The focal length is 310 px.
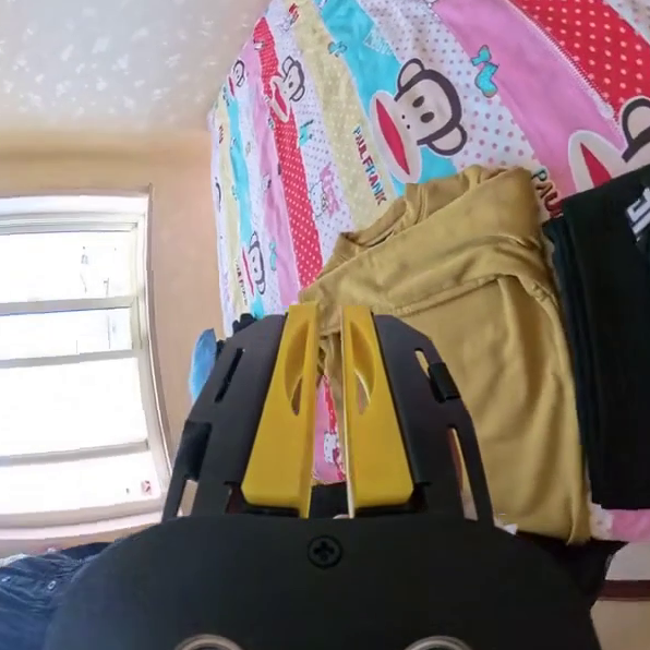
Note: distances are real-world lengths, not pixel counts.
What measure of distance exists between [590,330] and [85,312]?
5.783 feet

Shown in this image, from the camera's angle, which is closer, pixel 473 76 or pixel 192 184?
pixel 473 76

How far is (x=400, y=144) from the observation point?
39.9 centimetres

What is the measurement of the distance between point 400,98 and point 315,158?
0.232 meters

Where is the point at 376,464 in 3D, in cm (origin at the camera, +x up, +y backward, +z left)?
(-3.2, -6.6, -1.2)

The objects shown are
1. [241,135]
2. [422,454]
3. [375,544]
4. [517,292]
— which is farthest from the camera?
[241,135]

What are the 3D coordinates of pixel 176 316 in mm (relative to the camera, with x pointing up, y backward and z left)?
(36, -1333, 696)

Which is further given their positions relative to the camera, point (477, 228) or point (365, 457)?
point (477, 228)

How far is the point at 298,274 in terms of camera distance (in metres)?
0.664

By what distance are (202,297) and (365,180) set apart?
45.61 inches

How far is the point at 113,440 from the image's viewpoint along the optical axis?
47.29 inches

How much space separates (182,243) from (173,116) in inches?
25.07

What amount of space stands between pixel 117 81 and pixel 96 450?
1639 mm

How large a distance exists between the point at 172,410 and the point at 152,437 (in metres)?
0.194

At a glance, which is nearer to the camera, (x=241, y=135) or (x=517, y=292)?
(x=517, y=292)

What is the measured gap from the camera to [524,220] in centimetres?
25.4

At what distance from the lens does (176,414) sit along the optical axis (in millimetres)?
1254

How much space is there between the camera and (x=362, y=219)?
484 millimetres

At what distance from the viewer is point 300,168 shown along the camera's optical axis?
62.0cm

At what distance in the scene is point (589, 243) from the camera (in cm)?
18.9

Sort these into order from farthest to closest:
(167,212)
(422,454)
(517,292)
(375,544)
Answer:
(167,212)
(517,292)
(422,454)
(375,544)

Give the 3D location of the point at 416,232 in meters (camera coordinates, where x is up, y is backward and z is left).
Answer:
(0.118, -0.372, -0.117)

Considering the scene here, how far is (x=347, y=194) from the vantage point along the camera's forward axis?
506 mm
